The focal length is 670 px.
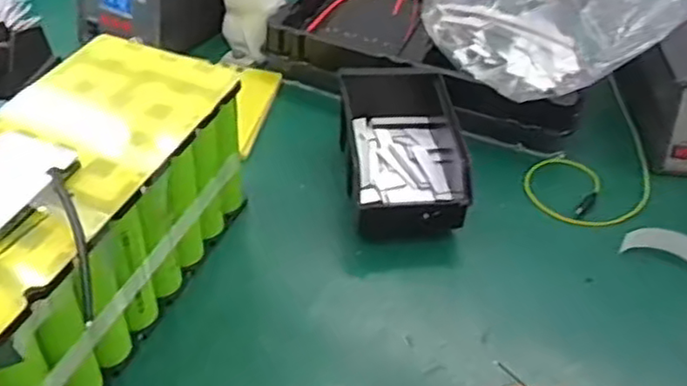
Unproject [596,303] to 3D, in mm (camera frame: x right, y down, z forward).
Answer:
(214, 93, 575)

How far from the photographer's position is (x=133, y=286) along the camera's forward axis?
47.8 cm

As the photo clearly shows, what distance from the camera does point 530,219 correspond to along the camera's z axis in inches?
24.90

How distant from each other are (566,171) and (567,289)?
0.148 metres

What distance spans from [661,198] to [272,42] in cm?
43.0

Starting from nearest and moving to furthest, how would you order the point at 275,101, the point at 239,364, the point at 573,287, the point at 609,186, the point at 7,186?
the point at 7,186
the point at 239,364
the point at 573,287
the point at 609,186
the point at 275,101

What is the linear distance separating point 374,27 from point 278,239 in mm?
311

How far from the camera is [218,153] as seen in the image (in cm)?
54.3

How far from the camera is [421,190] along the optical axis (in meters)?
0.626

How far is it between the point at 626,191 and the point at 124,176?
0.465 meters

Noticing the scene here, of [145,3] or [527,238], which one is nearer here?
[527,238]

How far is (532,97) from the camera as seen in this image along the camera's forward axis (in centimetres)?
66.3

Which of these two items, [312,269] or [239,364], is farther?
[312,269]

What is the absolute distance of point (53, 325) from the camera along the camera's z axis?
0.422 meters

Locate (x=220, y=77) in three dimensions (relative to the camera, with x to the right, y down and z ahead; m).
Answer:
(-0.098, -0.092, 0.530)

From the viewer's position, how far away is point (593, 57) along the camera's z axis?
0.676 metres

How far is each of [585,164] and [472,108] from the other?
128mm

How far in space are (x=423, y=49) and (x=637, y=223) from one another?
277 millimetres

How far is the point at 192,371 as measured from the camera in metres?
0.507

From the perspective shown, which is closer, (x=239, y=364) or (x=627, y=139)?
(x=239, y=364)

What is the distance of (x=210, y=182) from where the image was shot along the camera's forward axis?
0.542m

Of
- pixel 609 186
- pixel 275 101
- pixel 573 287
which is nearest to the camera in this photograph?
pixel 573 287

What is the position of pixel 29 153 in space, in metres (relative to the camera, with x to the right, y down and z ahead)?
(-0.206, -0.026, 0.438)
